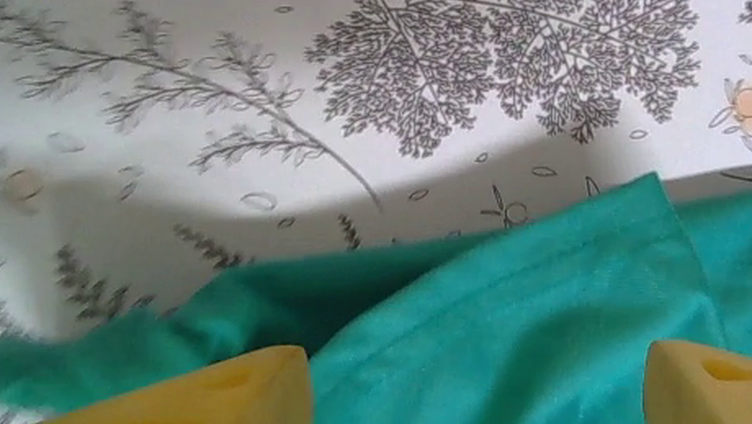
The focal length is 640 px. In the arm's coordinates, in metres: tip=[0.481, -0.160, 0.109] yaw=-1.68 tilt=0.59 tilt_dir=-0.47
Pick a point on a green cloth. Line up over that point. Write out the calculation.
Green cloth: pixel (478, 359)
Spot straight below the gripper: (417, 305)
Offset right in the picture ≈ 0.017 m
Offset up in the picture ≈ -0.015 m
Picture right, in the arm's axes = (cos(yaw), sin(yaw)) = (cos(-1.68), sin(-1.68)) = (-0.109, -0.994)
Picture up, in the arm's axes = (-sin(yaw), cos(yaw)) = (0.994, -0.109)
Move = offset right × picture right + offset up × picture up = 0.017 × (-0.109, -0.994) + (-0.015) × (0.994, -0.109) = (-0.017, -0.015) m
New position = tip + move = (0.481, -0.160) + (-0.017, -0.015) = (0.464, -0.175) m
Distance to move = √((-0.017)² + (-0.015)²) = 0.023 m
Lined up before the move (within 0.02 m)? 0.023 ≥ 0.02, so no
